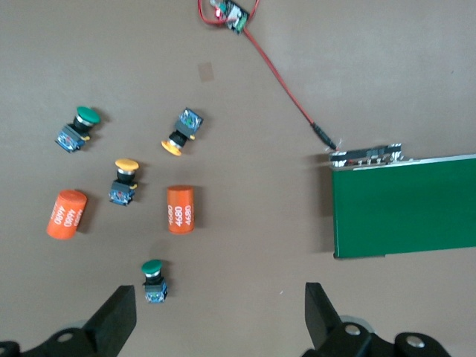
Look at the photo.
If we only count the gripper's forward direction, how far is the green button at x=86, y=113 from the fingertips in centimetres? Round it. 33 centimetres.
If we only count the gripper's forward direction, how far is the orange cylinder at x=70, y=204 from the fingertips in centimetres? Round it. 34 centimetres.
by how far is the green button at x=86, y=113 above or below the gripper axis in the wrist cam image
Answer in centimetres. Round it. 15 centimetres up.
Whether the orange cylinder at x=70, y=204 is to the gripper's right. No.
